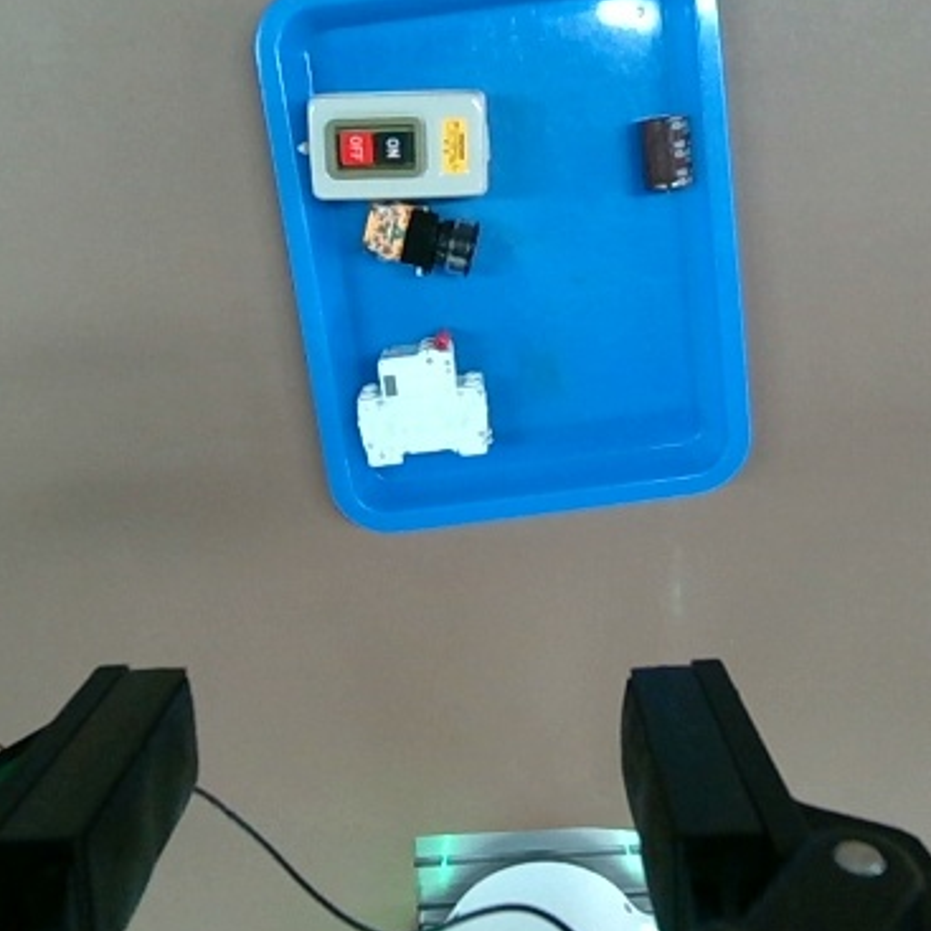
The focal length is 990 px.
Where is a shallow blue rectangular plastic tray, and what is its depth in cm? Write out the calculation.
Position in the image: (597, 308)
Edge pixels: (291, 265), (734, 206)
Size in the image = √((734 - 291)² + (265 - 206)²) = 447 px
True size ≈ 26.4 cm
Distance from the camera = focal length · true size / size in the image = 990 · 26.4 / 447 = 58.5 cm
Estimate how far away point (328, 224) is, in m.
0.596
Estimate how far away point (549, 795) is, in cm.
70.0
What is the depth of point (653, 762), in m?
0.174
